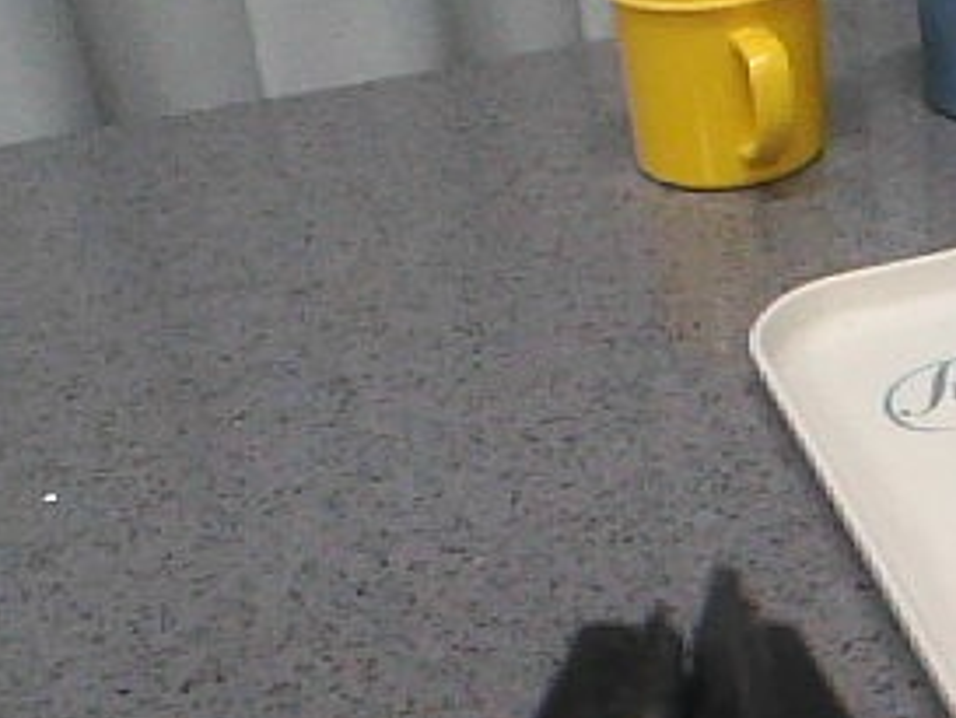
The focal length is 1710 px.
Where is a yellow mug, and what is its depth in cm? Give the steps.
Position in the image: (719, 22)
Endpoints: (621, 59), (821, 59)
Size in pixels = 821 - 621 = 200 px
Physical size ≈ 6.8 cm
Depth = focal length · physical size / size in pixels = 1710 · 6.8 / 200 = 58.1 cm
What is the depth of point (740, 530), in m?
0.41
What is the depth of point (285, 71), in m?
0.72
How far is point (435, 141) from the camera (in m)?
0.67
